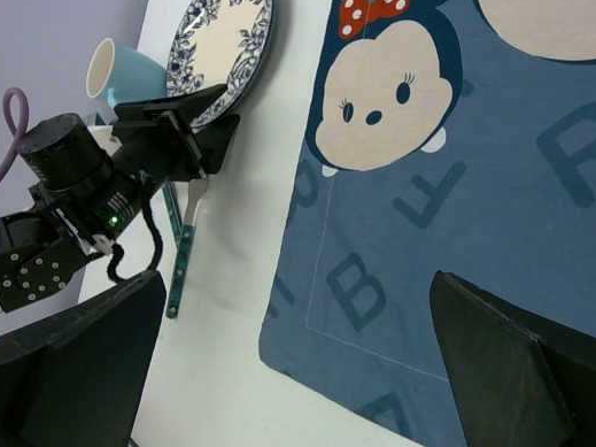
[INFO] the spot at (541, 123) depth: 28.7 cm
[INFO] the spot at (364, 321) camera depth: 35.6 cm
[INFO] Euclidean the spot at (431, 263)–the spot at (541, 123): 11.7 cm
